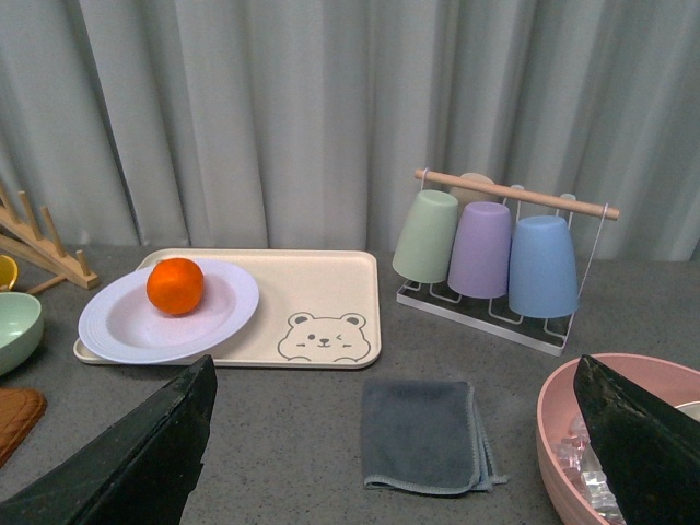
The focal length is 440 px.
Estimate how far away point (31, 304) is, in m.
0.543
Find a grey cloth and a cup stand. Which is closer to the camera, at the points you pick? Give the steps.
Grey cloth: at (421, 432), depth: about 43.6 cm
Cup stand: at (478, 316), depth: about 60.3 cm
Compare the depths: 43.6 < 60.3
Answer: grey cloth
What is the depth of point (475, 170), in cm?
72.4
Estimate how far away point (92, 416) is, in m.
0.461
